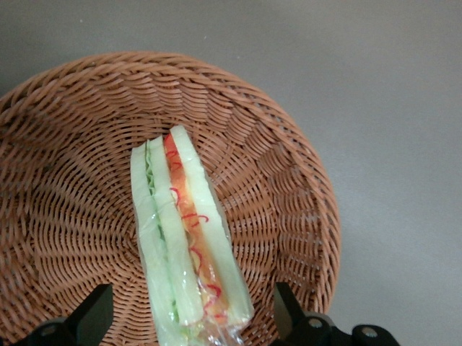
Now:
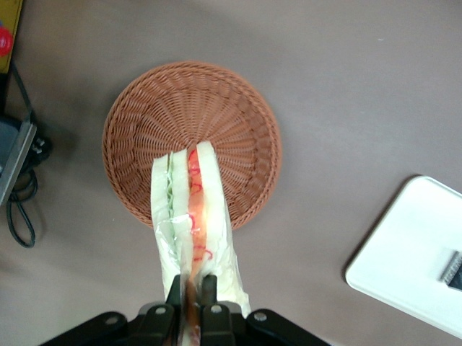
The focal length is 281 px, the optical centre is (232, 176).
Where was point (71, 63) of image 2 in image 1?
out of view
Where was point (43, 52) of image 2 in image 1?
out of view
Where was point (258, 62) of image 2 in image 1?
[307, 92]
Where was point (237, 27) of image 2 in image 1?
[279, 22]
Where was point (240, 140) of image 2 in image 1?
[252, 231]
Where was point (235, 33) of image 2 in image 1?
[274, 33]
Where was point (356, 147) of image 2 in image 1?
[447, 268]
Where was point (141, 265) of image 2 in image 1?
out of view
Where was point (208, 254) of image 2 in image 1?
moved
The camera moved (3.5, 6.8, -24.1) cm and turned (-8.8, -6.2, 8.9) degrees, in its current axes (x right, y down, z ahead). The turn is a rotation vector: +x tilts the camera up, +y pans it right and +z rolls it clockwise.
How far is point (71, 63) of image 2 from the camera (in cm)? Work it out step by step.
Same point in image 1: out of view, so can't triangulate
Depth by eye ≈ 47.2 cm
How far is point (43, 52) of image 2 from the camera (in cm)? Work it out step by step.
Same point in image 1: out of view, so can't triangulate
Depth by eye ≈ 46.7 cm
